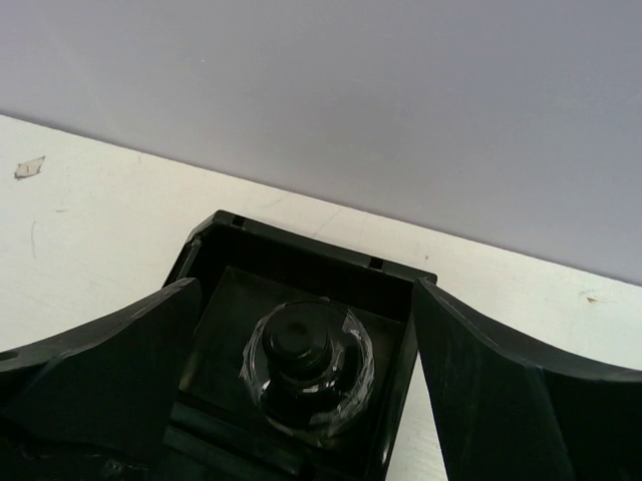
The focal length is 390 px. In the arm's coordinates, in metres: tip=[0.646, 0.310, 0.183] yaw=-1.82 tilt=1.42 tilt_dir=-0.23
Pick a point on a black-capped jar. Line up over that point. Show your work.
Black-capped jar: pixel (306, 366)
Going straight down, the gripper lands at: (312, 316)
Error right in the image ≈ -0.001 m
Error up in the image ≈ -0.026 m
Image right, in the arm's axes = (cos(yaw), sin(yaw)) = (cos(-1.82), sin(-1.82)) = (-0.247, -0.969)
Image up, in the arm's axes = (-sin(yaw), cos(yaw)) = (0.969, -0.247)
Move = error right × image right + error up × image up = -0.001 × (-0.247, -0.969) + (-0.026) × (0.969, -0.247) = (-0.025, 0.007) m
Target = tip + move = (0.646, 0.310) + (-0.025, 0.007) = (0.621, 0.317) m
Length of the move = √((-0.025)² + 0.007²) = 0.026 m
Lined up before the move (within 0.02 m)? 0.026 ≥ 0.02, so no
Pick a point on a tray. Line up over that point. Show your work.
Tray: pixel (293, 263)
Going straight down, the gripper lands at: (312, 316)
Error right in the image ≈ -0.020 m
Error up in the image ≈ 0.060 m
Image right, in the arm's axes = (cos(yaw), sin(yaw)) = (cos(-1.82), sin(-1.82)) = (-0.247, -0.969)
Image up, in the arm's axes = (-sin(yaw), cos(yaw)) = (0.969, -0.247)
Move = error right × image right + error up × image up = -0.020 × (-0.247, -0.969) + 0.060 × (0.969, -0.247) = (0.063, 0.005) m
Target = tip + move = (0.646, 0.310) + (0.063, 0.005) = (0.709, 0.315) m
Length of the move = √(0.063² + 0.005²) = 0.063 m
Lined up before the move (within 0.02 m)? 0.063 ≥ 0.02, so no
